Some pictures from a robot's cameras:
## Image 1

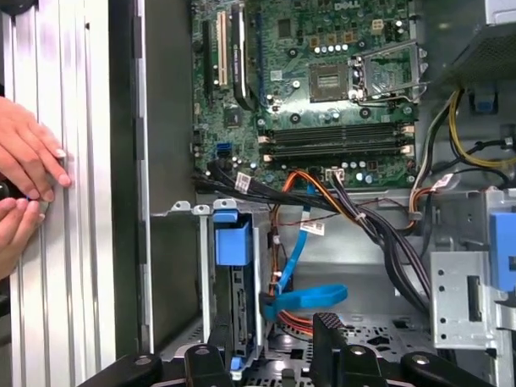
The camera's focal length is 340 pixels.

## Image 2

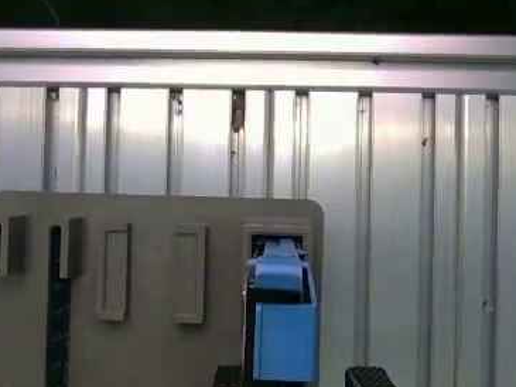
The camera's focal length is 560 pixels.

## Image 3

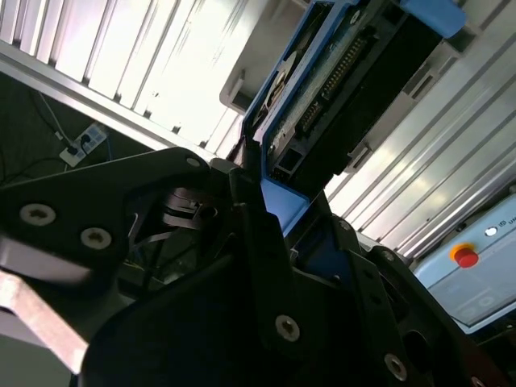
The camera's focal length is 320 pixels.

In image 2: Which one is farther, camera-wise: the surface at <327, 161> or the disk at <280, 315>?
The surface at <327, 161>.
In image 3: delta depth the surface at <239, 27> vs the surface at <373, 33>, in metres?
The gap is 0.247m.
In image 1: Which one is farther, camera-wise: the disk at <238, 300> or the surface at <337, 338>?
the disk at <238, 300>
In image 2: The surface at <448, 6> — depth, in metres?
Roughly 1.159m.
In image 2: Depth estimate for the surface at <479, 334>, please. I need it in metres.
Approximately 0.350m.
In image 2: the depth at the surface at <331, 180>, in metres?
Around 0.352m.
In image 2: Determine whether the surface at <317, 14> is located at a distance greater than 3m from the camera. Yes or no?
no
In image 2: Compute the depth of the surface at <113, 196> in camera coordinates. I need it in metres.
Depth: 0.348m.
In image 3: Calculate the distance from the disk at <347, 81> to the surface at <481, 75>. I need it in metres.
Estimated: 0.372m.
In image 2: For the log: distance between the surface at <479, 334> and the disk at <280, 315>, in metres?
Approximately 0.209m.
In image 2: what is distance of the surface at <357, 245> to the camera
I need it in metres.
It's 0.352m away.
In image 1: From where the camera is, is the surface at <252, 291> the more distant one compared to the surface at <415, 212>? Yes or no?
no
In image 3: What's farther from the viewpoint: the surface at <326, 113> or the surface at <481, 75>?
The surface at <481, 75> lies farther out.
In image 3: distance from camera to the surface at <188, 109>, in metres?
0.404m.
